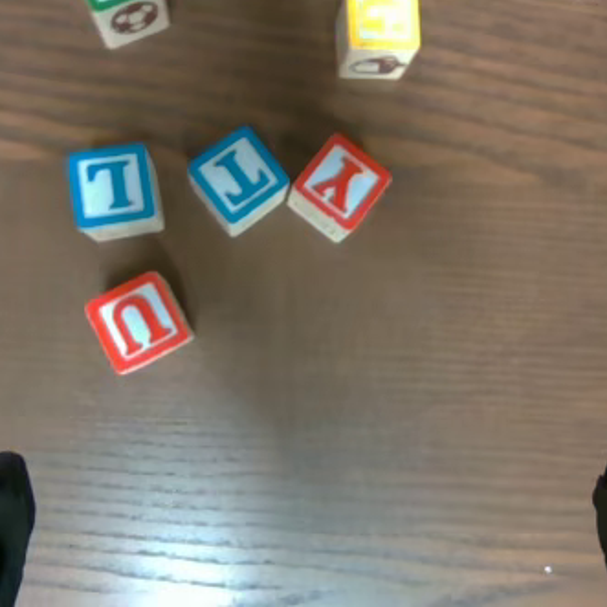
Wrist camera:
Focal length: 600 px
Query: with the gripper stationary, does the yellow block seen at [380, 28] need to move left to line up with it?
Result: yes
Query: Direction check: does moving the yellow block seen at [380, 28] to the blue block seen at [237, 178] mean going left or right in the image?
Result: left
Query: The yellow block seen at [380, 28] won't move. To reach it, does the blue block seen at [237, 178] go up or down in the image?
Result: up
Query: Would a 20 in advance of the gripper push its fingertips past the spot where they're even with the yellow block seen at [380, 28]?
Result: yes
